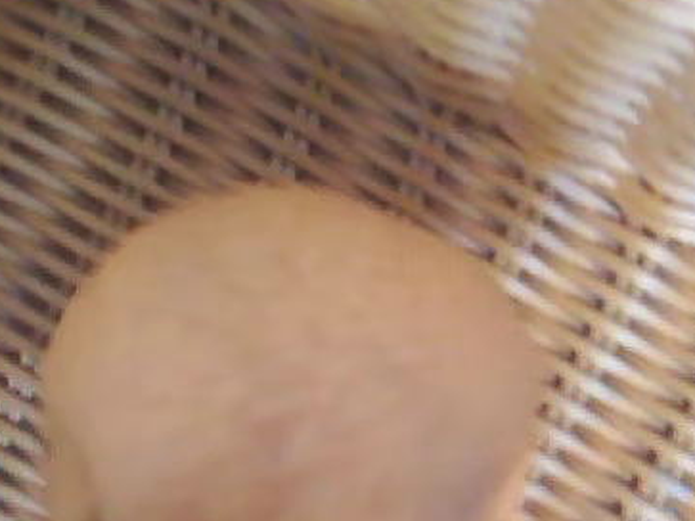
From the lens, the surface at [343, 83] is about 17.9 cm away.
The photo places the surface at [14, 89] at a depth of 17.8 cm.
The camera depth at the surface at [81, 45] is 17.8 cm.
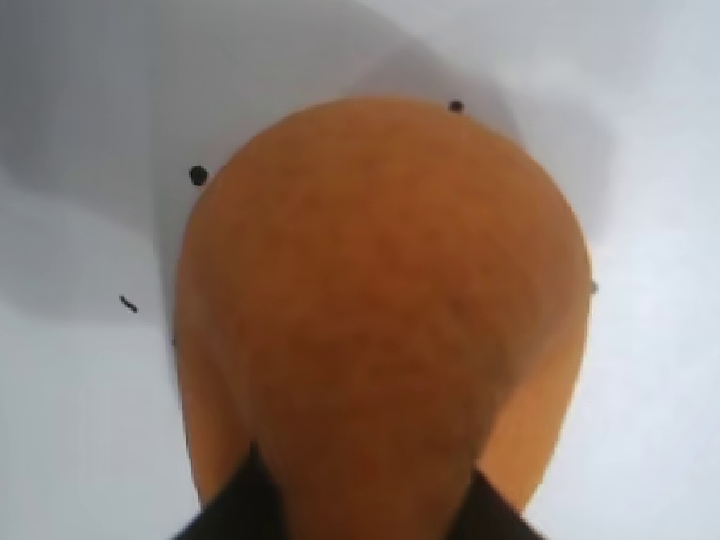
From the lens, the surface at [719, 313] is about 15.7 cm away.
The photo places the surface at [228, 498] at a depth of 8.7 cm.
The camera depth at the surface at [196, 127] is 14.3 cm.
